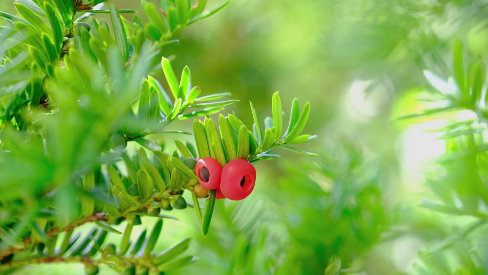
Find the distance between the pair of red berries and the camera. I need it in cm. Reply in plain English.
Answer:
The z-distance from the camera to the pair of red berries is 12.9 centimetres.
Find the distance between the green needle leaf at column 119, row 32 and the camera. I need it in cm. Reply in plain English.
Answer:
The z-distance from the camera to the green needle leaf at column 119, row 32 is 13.9 centimetres.
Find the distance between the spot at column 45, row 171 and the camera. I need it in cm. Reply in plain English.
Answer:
The z-distance from the camera to the spot at column 45, row 171 is 10.5 centimetres.
